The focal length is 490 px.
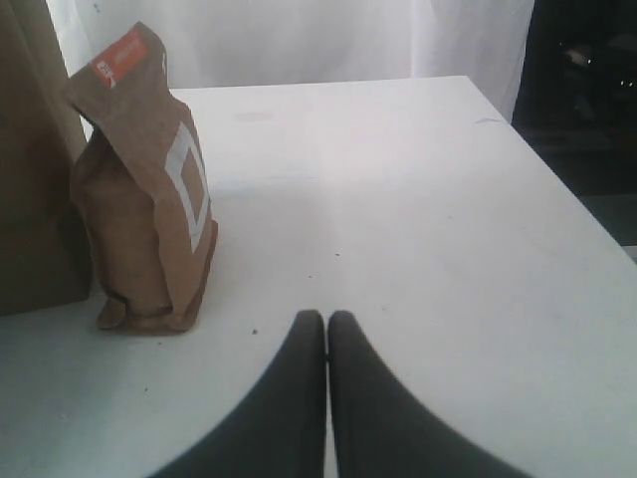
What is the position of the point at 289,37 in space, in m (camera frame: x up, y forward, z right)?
(0.281, 0.760, -0.043)

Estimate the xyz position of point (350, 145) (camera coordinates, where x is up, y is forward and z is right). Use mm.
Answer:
(85, 563, 39)

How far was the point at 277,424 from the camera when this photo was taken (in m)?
0.071

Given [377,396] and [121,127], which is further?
[121,127]

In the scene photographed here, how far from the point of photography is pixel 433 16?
742mm

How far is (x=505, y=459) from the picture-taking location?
26.4cm

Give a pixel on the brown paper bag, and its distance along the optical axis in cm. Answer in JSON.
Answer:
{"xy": [30, 199], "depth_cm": 32.4}

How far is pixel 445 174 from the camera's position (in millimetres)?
506

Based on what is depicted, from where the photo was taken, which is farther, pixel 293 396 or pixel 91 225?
pixel 91 225

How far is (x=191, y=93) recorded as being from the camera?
2.308 feet

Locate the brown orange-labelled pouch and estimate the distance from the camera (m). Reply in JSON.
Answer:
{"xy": [140, 199], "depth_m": 0.283}

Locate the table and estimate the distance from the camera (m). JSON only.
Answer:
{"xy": [398, 199], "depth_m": 0.470}

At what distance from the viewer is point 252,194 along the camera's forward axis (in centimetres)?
48.2

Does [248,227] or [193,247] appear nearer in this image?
[193,247]

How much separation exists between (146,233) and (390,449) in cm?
26.0

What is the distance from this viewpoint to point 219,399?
0.296m

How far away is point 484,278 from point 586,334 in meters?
0.077

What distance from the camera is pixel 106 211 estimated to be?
0.287m

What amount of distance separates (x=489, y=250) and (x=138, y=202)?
275 millimetres
